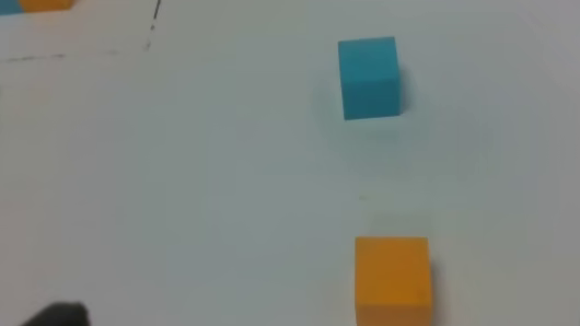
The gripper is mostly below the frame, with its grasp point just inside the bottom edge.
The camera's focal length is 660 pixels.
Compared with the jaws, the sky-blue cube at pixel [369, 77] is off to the right.
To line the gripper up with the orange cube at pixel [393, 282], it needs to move 4.7 centimetres right.
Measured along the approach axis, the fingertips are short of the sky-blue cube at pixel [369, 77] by 32.9 centimetres.
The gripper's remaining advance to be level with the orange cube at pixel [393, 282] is 19.4 centimetres.
